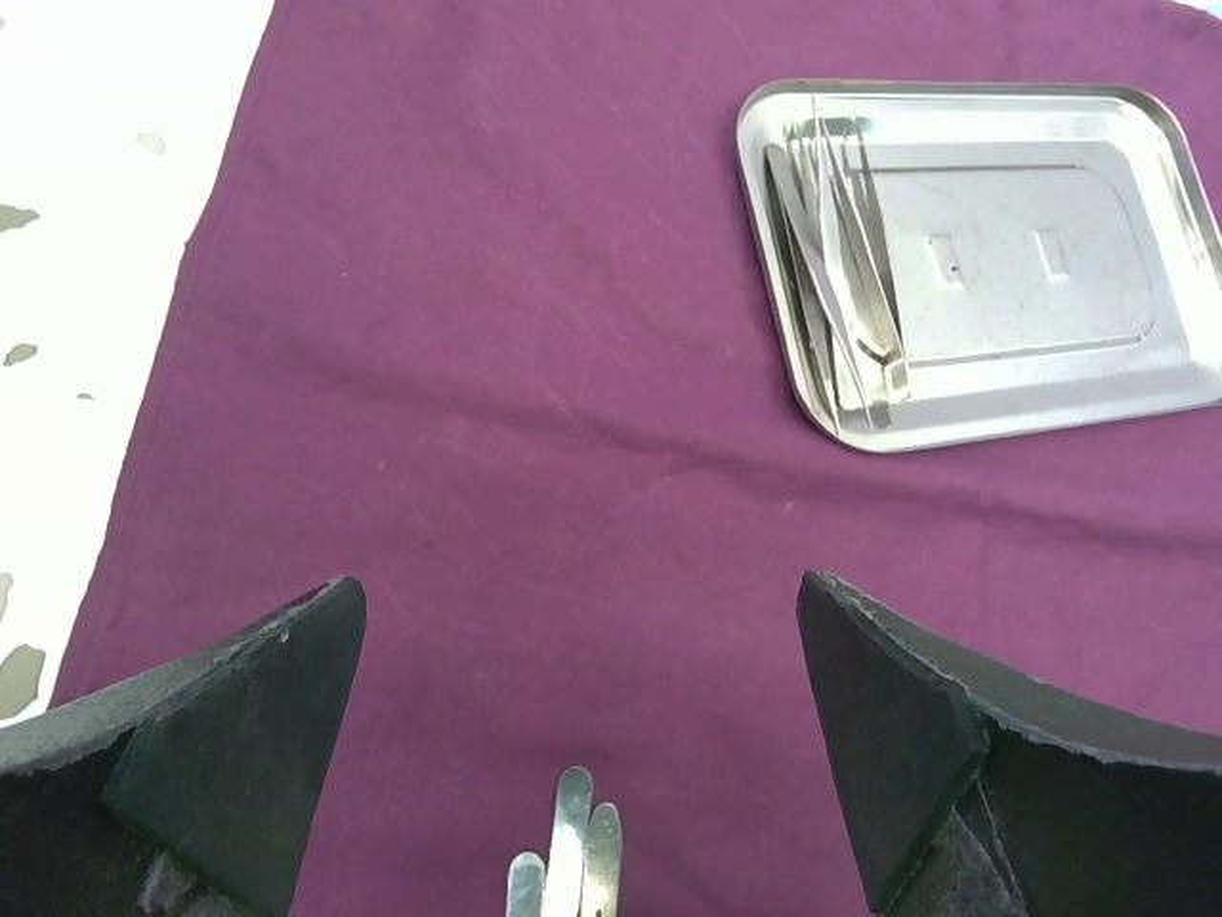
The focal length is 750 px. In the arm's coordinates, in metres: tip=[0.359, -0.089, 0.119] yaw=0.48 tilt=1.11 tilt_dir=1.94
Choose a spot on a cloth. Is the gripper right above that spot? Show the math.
Cloth: pixel (468, 373)
Where the gripper would land: (523, 617)
Gap right in the picture ~ -0.022 m
Gap up in the picture ~ 0.083 m
Picture right, in the arm's axes = (cos(yaw), sin(yaw)) = (cos(0.48), sin(0.48)) = (0.887, 0.462)
Picture up, in the arm's axes = (-sin(yaw), cos(yaw)) = (-0.462, 0.887)
Move = gap right * picture right + gap up * picture up = -0.022 * (0.887, 0.462) + 0.083 * (-0.462, 0.887) = (-0.058, 0.063) m
Target = tip + move = (0.359, -0.089) + (-0.058, 0.063) = (0.301, -0.026) m
Distance to move = sqrt((-0.058)**2 + 0.063**2) = 0.086 m
Lined up (within 0.02 m)? 0.086 >= 0.02, so no
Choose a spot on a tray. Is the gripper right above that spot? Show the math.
Tray: pixel (990, 258)
Where the gripper would land: (523, 617)
Gap right in the picture ~ 0.201 m
Gap up in the picture ~ 0.158 m
Picture right, in the arm's axes = (cos(yaw), sin(yaw)) = (cos(0.48), sin(0.48)) = (0.887, 0.462)
Picture up, in the arm's axes = (-sin(yaw), cos(yaw)) = (-0.462, 0.887)
Move = gap right * picture right + gap up * picture up = 0.201 * (0.887, 0.462) + 0.158 * (-0.462, 0.887) = (0.105, 0.233) m
Target = tip + move = (0.359, -0.089) + (0.105, 0.233) = (0.464, 0.144) m
Distance to move = sqrt(0.105**2 + 0.233**2) = 0.256 m
Lined up (within 0.02 m)? 0.256 >= 0.02, so no
